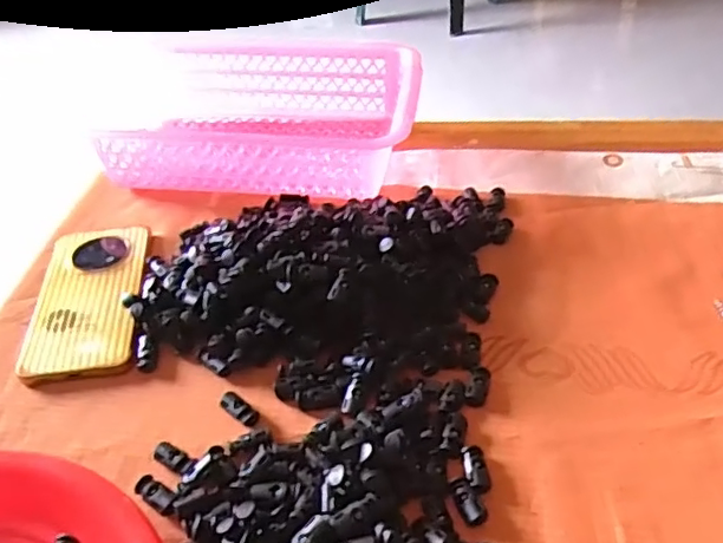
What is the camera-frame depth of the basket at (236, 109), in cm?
66.2
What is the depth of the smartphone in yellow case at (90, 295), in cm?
51.2
